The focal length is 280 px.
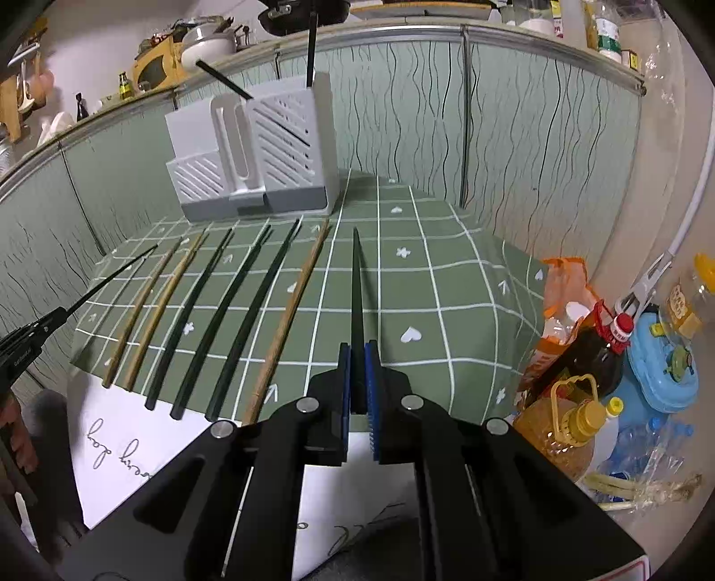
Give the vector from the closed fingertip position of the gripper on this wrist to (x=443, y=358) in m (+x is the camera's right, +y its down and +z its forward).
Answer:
(0.060, 0.013, 0.049)

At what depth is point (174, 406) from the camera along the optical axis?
0.16 metres

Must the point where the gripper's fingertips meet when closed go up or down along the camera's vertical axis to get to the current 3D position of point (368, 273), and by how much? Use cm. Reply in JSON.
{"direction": "up", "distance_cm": 4.8}

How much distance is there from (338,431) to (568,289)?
2.118 feet

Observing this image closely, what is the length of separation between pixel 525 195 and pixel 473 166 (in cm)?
14.0

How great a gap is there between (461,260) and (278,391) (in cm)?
19.7

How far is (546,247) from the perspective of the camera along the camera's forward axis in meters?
0.57

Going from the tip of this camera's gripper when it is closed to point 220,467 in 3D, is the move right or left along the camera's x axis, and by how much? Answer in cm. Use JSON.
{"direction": "left", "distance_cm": 3.5}

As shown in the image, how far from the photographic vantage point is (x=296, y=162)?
29.6 cm

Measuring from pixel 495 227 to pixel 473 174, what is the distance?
5.67 inches

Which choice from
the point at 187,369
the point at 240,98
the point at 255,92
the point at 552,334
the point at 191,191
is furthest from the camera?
the point at 552,334

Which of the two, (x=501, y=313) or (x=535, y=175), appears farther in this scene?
(x=535, y=175)

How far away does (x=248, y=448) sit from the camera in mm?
66

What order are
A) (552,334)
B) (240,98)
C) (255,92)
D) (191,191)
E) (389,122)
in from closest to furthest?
(240,98) → (255,92) → (191,191) → (552,334) → (389,122)

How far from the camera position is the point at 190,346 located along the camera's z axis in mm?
201

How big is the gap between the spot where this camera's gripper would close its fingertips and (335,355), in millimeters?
63

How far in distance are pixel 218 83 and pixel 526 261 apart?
87.6cm

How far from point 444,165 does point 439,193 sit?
7.6 cm

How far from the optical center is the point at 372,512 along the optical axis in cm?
11.5

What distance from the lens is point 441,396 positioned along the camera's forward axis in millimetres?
158

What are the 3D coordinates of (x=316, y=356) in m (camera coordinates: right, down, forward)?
(-0.027, 0.050, 0.190)

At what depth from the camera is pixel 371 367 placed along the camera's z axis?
0.10 meters

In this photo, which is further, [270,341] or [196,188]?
[196,188]

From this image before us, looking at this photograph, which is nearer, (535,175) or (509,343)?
(509,343)

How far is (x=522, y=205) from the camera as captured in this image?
535 millimetres

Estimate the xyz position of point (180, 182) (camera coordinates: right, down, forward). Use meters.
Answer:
(-0.254, -0.151, 0.322)

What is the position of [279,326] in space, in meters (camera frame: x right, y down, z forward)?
(-0.058, 0.032, 0.206)
